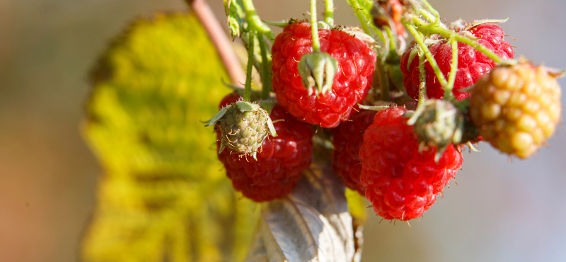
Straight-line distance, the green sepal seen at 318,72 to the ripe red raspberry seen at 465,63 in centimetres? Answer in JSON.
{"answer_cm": 3.2}
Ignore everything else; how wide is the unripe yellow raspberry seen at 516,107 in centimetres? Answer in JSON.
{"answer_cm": 1.5}
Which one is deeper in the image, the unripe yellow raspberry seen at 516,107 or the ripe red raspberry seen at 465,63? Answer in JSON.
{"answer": "ripe red raspberry"}
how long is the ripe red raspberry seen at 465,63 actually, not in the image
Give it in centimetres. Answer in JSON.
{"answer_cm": 2.2}
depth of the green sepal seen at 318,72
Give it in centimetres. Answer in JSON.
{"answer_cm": 9.6}
